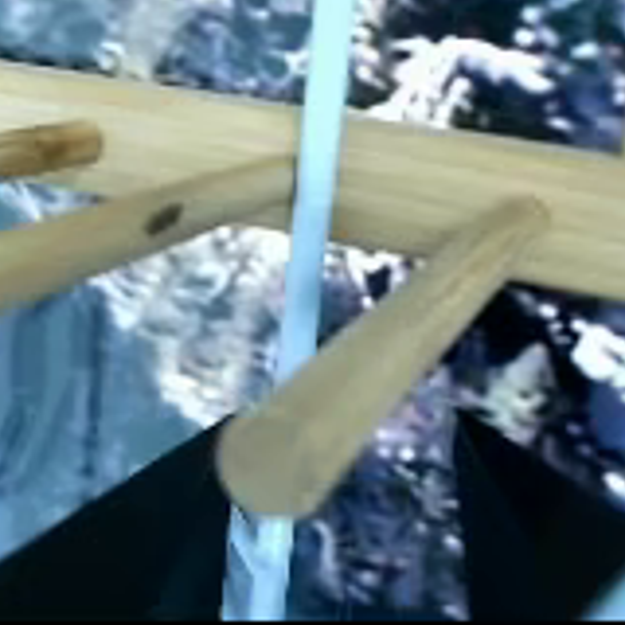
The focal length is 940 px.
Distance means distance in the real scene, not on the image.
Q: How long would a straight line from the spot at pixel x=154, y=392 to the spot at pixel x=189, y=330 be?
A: 1.6 cm
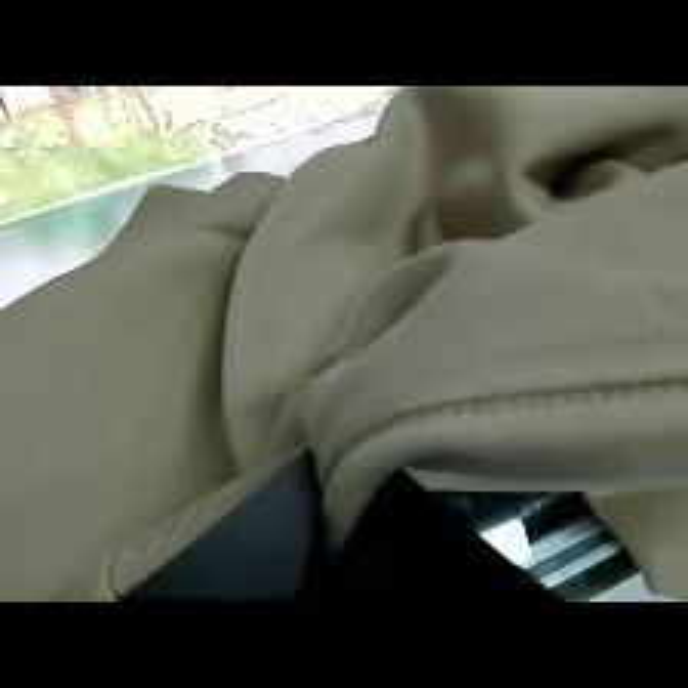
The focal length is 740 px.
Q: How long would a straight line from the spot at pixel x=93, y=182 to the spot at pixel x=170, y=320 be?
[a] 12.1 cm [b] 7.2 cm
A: [b]
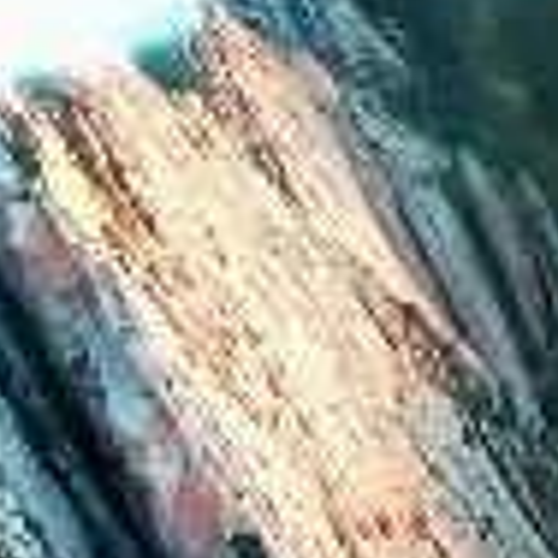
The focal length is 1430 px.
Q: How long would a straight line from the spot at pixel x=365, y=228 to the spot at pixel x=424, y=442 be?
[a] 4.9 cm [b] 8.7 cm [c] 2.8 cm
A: [b]
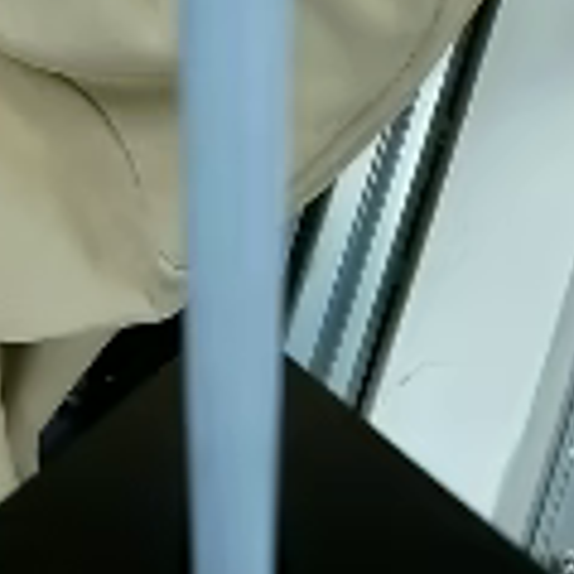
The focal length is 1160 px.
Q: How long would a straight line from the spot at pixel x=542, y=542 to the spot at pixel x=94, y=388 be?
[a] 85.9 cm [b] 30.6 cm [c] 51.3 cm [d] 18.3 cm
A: [d]
